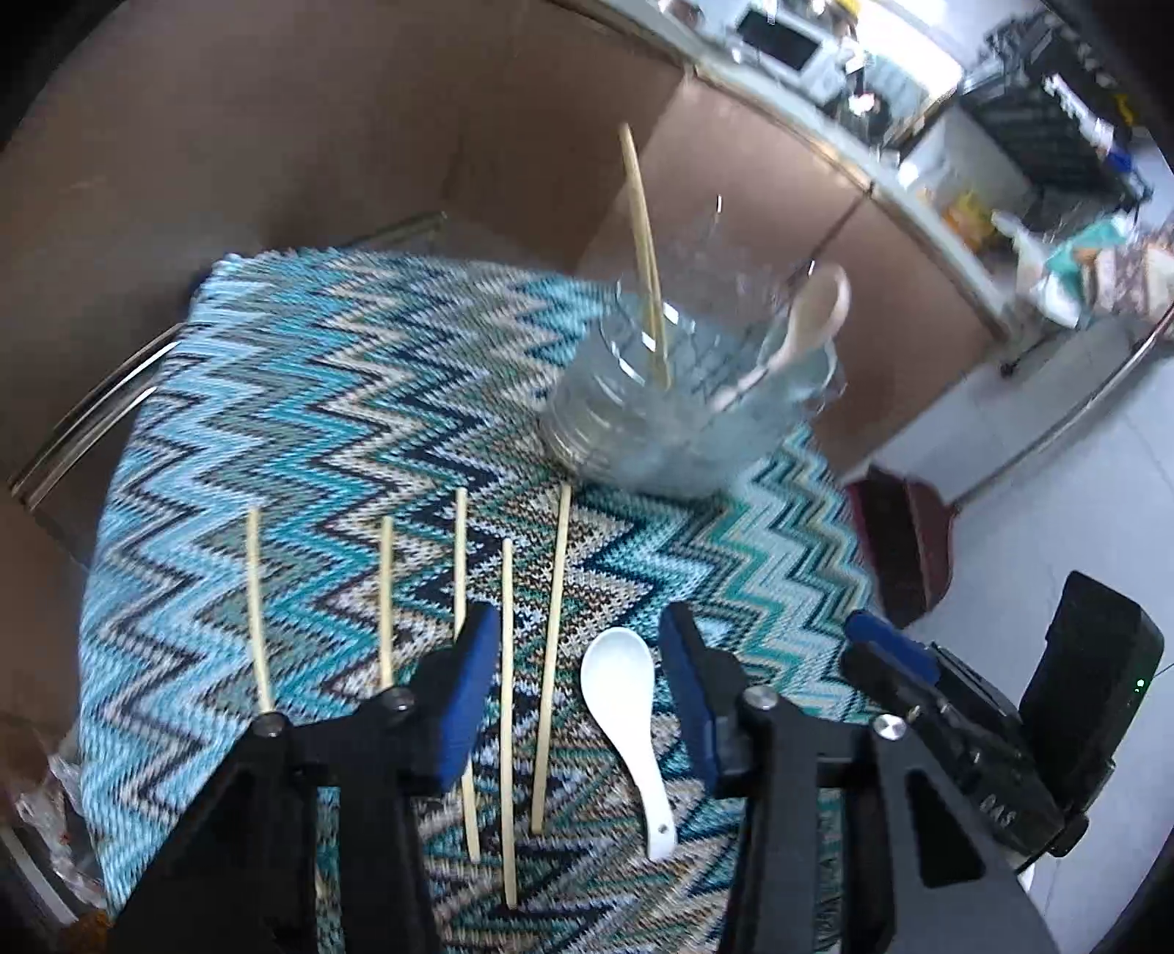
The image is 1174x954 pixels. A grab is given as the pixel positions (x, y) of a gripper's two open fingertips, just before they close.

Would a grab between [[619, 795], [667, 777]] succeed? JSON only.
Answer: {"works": true}

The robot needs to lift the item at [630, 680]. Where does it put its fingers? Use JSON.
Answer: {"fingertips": [[561, 696], [662, 693]]}

